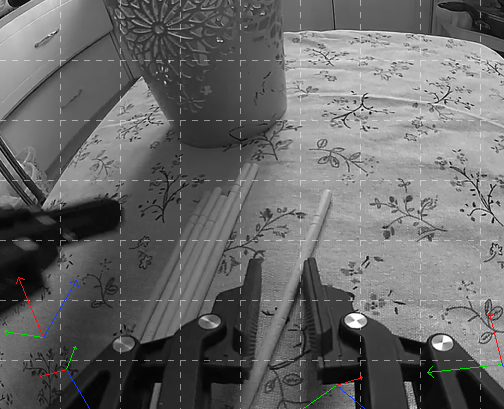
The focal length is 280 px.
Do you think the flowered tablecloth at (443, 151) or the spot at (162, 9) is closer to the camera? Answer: spot at (162, 9)
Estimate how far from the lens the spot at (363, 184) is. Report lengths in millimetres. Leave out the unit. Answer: 152
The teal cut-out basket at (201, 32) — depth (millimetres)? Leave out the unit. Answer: 131
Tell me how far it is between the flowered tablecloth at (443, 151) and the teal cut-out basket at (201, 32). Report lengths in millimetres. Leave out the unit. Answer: 166
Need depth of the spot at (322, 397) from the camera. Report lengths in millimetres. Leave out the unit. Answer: 89
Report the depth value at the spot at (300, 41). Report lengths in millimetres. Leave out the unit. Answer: 304
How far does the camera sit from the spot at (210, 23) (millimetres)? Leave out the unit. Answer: 128
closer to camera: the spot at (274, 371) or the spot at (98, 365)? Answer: spot at (98, 365)
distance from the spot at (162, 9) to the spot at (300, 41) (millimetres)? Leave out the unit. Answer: 238
